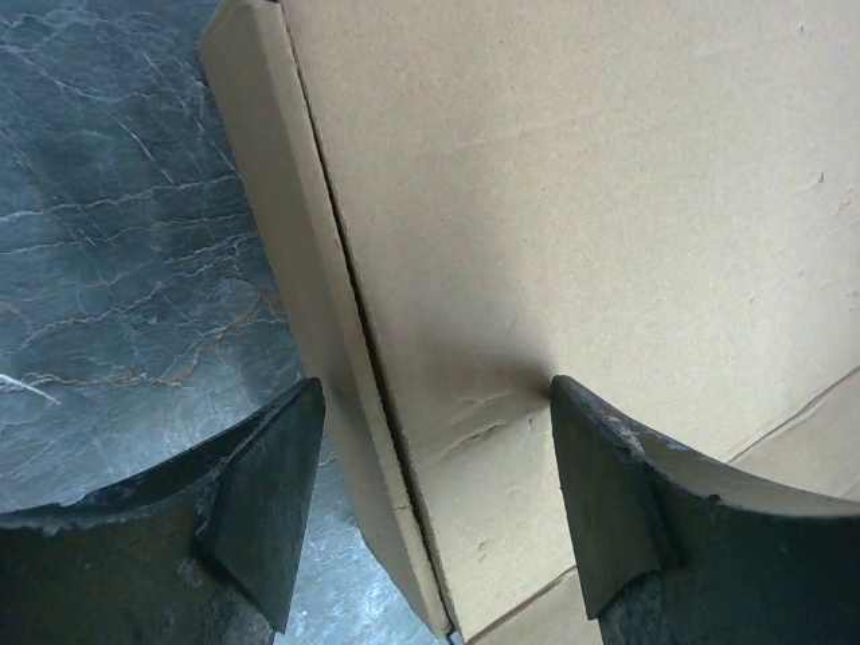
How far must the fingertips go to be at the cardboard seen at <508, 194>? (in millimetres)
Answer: roughly 58 mm
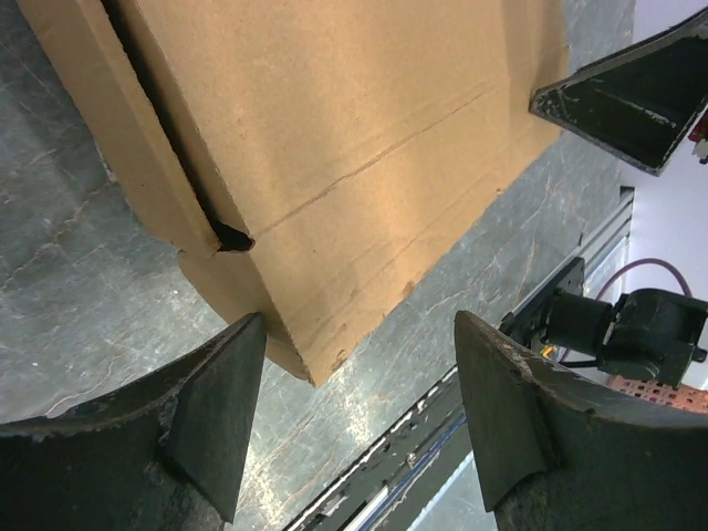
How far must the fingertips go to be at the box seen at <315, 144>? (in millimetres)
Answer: roughly 60 mm
